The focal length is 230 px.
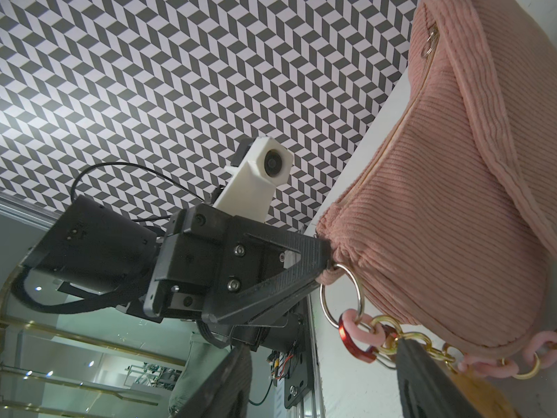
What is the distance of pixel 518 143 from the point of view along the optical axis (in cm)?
12.3

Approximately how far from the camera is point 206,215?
6.21 inches

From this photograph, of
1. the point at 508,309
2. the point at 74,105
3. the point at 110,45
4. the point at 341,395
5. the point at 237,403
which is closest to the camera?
the point at 237,403

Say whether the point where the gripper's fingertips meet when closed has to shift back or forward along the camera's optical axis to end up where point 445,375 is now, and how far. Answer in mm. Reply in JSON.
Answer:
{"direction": "back", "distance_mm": 27}

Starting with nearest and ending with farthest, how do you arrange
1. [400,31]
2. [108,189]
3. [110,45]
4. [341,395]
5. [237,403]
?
[237,403]
[341,395]
[400,31]
[110,45]
[108,189]

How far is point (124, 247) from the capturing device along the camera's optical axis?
0.631 ft

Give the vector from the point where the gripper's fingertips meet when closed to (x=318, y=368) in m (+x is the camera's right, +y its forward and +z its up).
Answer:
(0.042, 0.225, -0.154)

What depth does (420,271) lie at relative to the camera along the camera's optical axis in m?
0.105

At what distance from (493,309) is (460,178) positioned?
0.064 meters

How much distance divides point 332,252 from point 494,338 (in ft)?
0.287

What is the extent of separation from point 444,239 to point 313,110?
1.519ft

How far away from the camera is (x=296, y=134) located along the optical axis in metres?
0.549

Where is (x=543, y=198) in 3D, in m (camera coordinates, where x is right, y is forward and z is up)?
(0.155, 0.121, 0.006)

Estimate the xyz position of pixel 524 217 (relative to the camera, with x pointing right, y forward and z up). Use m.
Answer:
(0.129, 0.109, -0.004)

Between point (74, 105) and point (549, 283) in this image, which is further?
point (74, 105)

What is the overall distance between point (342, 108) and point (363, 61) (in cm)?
9.0

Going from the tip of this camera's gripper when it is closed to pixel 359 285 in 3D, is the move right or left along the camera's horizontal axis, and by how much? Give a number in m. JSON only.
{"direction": "right", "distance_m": 0.025}

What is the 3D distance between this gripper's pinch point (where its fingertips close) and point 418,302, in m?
0.054

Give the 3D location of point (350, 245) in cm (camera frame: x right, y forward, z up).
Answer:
(3.5, 10.8, -1.6)

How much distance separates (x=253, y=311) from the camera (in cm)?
14.0

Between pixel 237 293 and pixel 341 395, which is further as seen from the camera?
pixel 341 395

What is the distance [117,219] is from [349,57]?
48.1 centimetres

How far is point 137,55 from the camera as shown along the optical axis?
19.84 inches

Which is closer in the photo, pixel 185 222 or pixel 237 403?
pixel 237 403

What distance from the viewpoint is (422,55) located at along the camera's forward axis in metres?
0.160

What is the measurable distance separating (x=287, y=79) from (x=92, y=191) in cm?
56.8

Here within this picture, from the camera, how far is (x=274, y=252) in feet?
0.542
